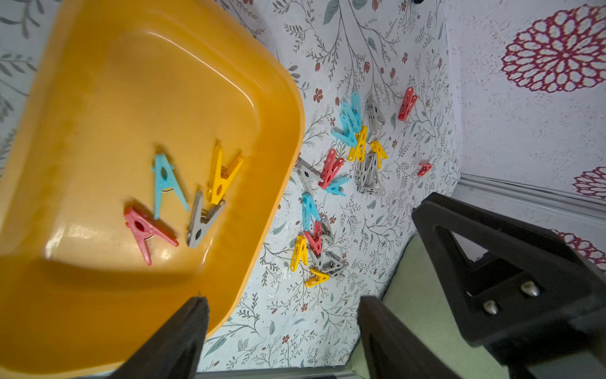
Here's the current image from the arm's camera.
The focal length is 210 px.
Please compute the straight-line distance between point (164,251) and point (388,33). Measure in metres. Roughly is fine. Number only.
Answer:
0.42
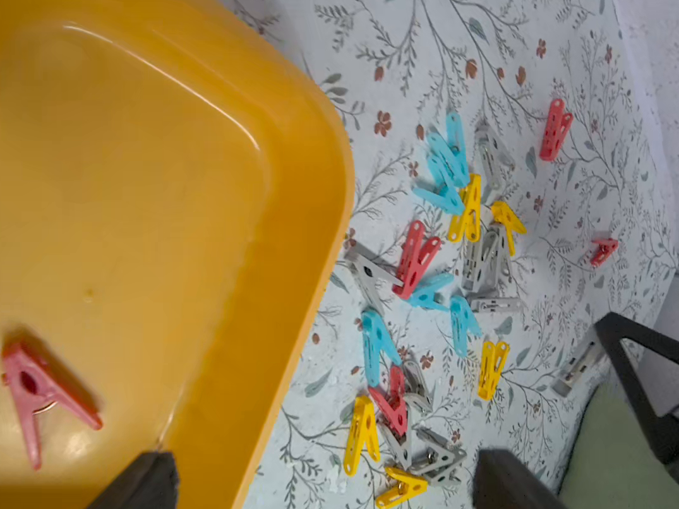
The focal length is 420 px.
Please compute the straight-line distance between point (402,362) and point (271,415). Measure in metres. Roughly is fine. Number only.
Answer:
0.18
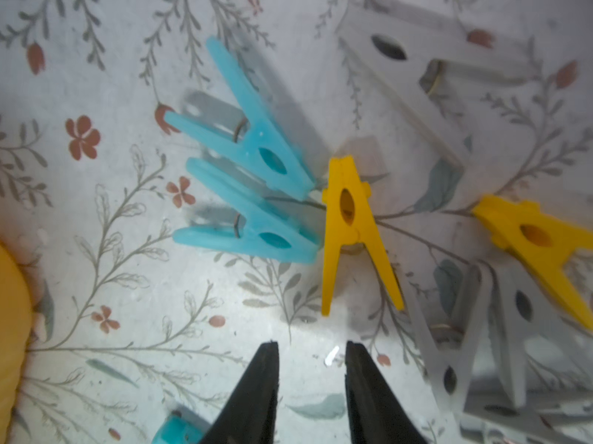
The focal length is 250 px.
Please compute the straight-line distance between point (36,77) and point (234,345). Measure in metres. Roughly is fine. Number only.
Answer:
0.13
